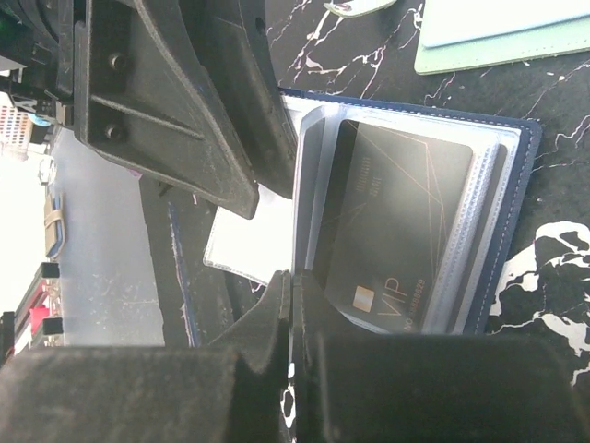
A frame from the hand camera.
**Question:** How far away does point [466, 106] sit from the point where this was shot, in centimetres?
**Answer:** 20.0

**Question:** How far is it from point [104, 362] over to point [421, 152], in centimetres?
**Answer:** 13.8

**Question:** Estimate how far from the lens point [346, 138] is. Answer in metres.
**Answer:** 0.166

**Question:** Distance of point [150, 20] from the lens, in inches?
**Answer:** 5.4

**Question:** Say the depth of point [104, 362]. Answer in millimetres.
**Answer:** 33

